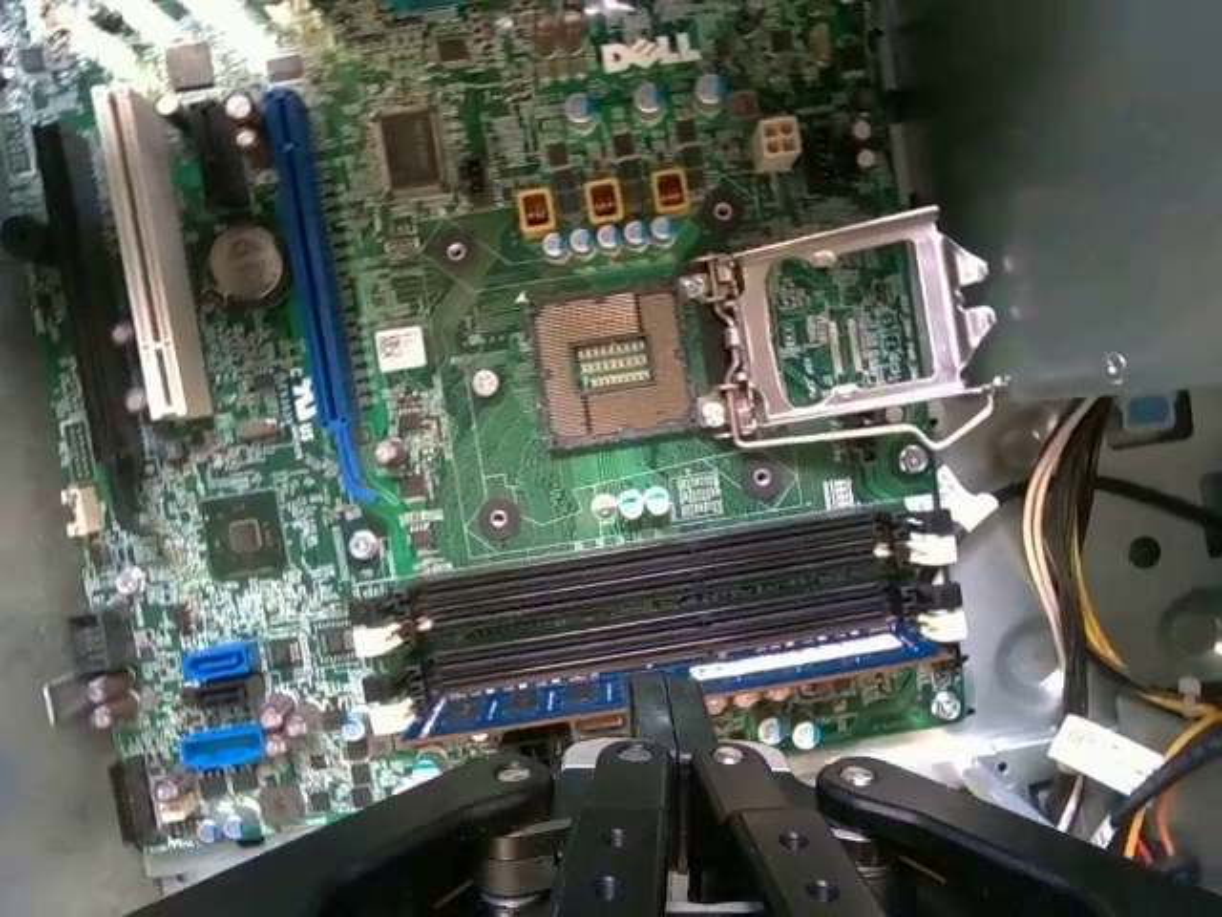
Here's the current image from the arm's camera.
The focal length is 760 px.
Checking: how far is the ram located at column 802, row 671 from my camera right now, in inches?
About 7.3 in
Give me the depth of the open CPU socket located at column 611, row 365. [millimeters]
About 211 mm
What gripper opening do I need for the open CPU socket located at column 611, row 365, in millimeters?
About 40 mm
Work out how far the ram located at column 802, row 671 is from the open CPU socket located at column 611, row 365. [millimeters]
About 95 mm
